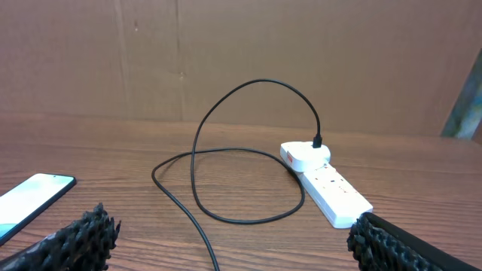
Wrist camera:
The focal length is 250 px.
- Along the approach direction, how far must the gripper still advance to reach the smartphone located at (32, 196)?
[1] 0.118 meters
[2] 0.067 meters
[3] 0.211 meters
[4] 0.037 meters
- [3]
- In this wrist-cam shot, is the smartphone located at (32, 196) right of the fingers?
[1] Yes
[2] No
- [2]
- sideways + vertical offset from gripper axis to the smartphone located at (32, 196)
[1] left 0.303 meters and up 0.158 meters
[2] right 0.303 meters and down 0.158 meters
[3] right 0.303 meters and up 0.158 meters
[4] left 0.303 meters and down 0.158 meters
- [4]
